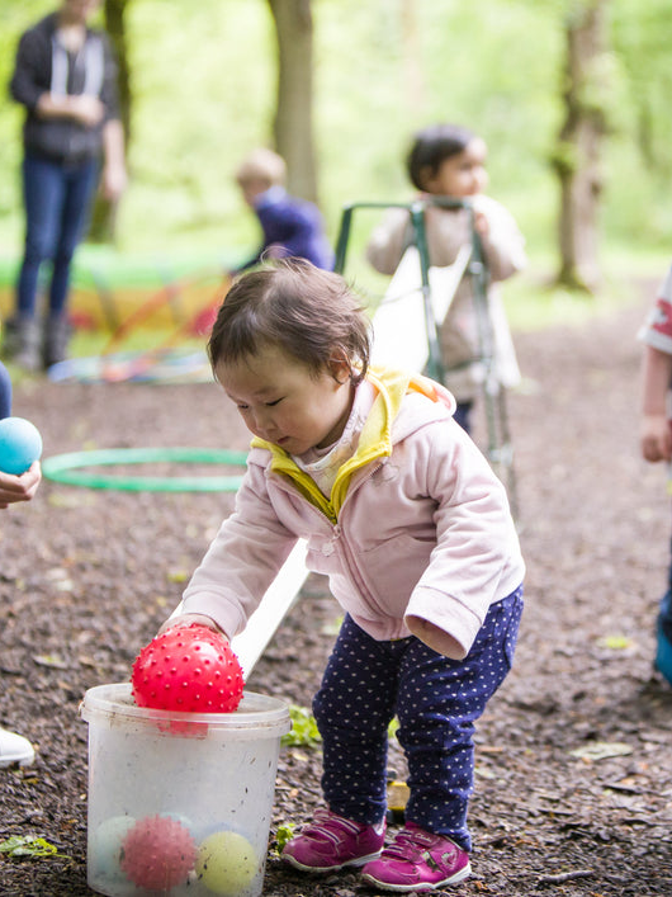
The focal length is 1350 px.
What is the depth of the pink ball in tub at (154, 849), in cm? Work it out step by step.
Opposite edges: (157, 814), (157, 894)
Physical size ≈ 13.1 cm
Size in pixels = 894 − 814 = 80 px
Distance from the camera = focal length × physical size / size in pixels = 1350 × 13.1 / 80 = 221.1 cm
